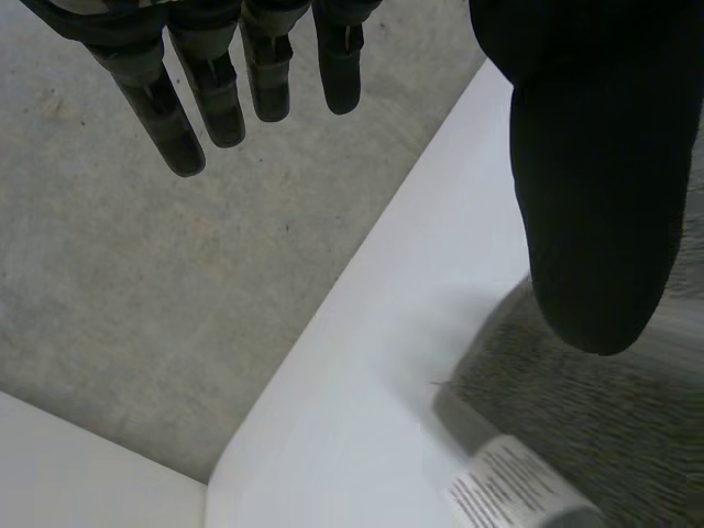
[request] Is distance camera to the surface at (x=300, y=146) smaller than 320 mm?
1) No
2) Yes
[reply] 1
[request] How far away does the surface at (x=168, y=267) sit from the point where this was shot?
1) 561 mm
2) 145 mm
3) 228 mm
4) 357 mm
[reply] 1
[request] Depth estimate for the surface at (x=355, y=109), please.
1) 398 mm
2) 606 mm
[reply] 2
